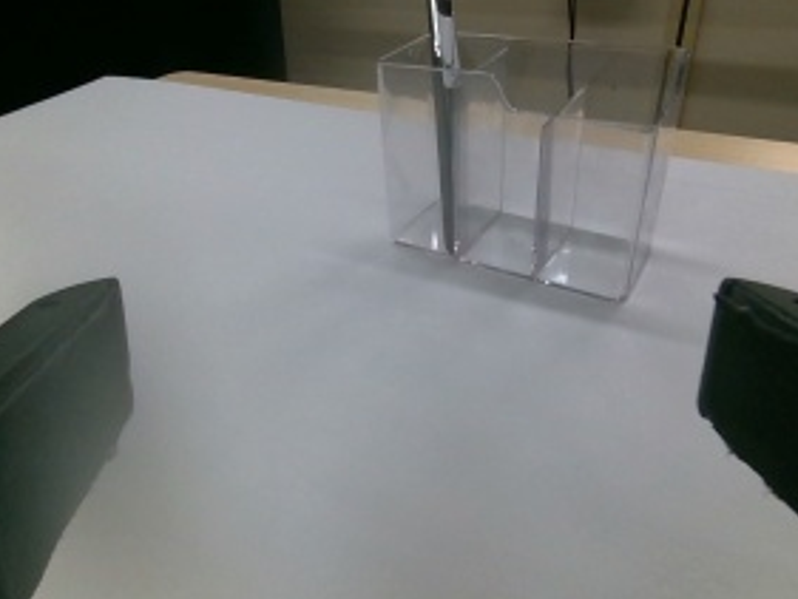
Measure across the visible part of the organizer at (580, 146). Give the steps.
Actual size ≈ 11.4 cm
Opposite edges: (518, 272), (535, 40)
Size in pixels = √((535 - 518)² + (272 - 40)²) = 233 px
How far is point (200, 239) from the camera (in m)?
0.366
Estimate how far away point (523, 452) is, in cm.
21.7
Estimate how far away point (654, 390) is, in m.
0.236
